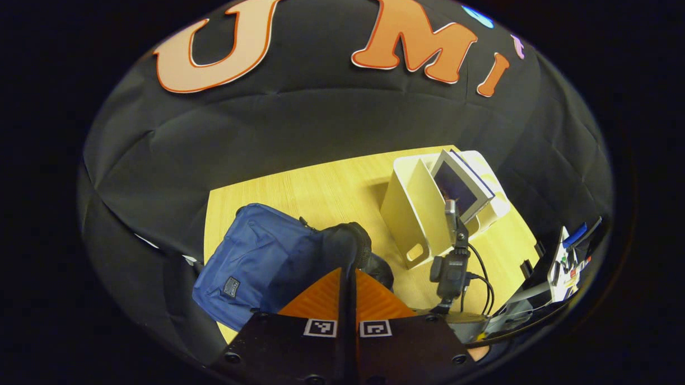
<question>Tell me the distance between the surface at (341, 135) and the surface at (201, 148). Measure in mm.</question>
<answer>412</answer>
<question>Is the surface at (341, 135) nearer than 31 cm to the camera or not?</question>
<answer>No</answer>
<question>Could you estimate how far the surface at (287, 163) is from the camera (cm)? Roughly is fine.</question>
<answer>55</answer>
